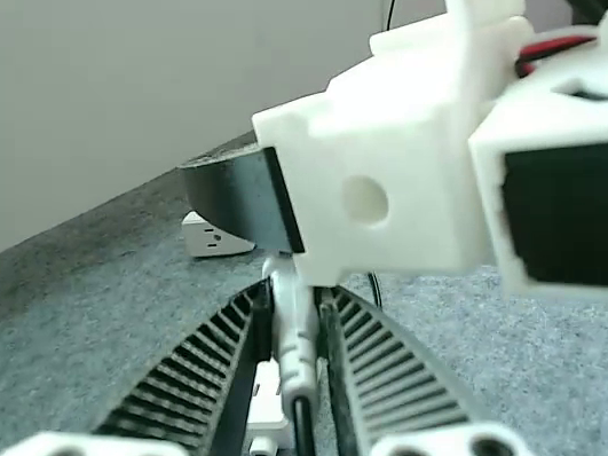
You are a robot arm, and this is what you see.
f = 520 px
[INFO] viewer distance to the white plug at pixel (289, 332): 0.118 meters
[INFO] depth excess of the spot at (558, 414) over the spot at (151, 414): 0.164 meters
[INFO] deeper object, the spot at (105, 254) vs the spot at (182, 403): The spot at (105, 254)
[INFO] the spot at (190, 30) distance from lens: 0.506 meters
[INFO] the spot at (143, 139) range from camera: 0.506 meters
[INFO] the spot at (239, 266) depth estimate: 0.420 meters
[INFO] distance from the spot at (239, 266) to the white plug at pixel (289, 332): 0.307 meters
